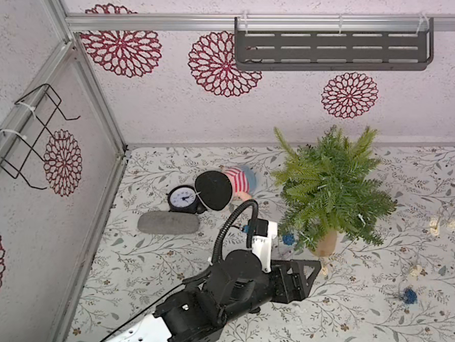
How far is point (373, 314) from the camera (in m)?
0.890
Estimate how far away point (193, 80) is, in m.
1.089
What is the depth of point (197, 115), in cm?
119.8
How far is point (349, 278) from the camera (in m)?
0.951
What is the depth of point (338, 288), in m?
0.932
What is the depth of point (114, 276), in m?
0.953
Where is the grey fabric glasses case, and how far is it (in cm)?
(158, 222), 101.8 cm
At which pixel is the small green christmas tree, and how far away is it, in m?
(330, 190), 0.749 m
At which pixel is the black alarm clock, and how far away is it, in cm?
(181, 198), 107.2 cm
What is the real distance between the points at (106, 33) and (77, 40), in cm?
7.4
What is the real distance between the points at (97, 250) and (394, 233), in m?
0.795
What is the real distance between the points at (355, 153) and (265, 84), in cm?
43.6
